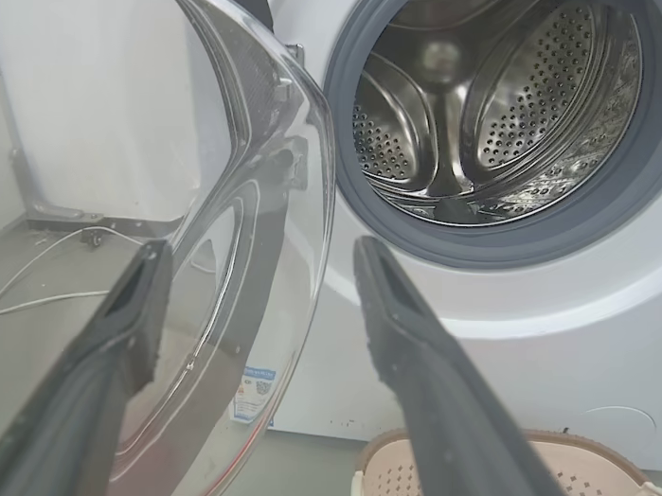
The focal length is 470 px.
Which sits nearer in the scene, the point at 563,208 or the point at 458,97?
the point at 563,208

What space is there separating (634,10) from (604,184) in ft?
0.544

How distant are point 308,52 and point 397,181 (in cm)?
48.0

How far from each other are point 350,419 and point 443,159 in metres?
0.491

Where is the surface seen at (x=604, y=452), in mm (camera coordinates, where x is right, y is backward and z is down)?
(290, -536, 219)

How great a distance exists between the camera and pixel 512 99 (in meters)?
0.808

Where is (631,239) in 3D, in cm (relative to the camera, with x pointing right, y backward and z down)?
(30.6, -51.0, -1.0)

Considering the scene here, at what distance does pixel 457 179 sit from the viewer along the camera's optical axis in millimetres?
894

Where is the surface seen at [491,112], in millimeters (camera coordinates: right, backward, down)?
(271, -822, -234)

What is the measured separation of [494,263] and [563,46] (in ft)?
1.471

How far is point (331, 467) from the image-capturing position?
0.665m

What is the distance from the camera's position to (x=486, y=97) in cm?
80.9

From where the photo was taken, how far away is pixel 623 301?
20.93 inches

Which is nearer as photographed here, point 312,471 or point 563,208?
point 563,208

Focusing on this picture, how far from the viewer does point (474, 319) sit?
1.857 feet

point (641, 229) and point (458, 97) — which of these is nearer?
point (641, 229)

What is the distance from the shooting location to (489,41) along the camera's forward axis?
0.766 metres

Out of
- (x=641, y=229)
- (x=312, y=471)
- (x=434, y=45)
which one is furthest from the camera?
(x=434, y=45)

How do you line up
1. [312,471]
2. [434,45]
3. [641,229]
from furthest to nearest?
[434,45] → [312,471] → [641,229]

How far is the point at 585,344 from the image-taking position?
1.824 ft

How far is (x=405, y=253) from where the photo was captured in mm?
539

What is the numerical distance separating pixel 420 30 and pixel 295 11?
1.353 ft

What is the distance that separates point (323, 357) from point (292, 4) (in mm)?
407
